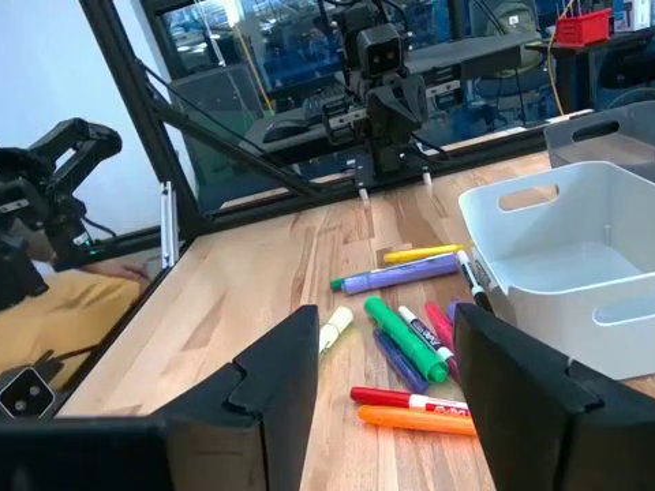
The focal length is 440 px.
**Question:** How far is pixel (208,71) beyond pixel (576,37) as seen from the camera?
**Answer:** 838 mm

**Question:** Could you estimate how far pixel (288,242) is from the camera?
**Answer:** 638 mm

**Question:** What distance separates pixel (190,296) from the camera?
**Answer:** 567 mm

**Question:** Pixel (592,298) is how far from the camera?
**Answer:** 236 mm

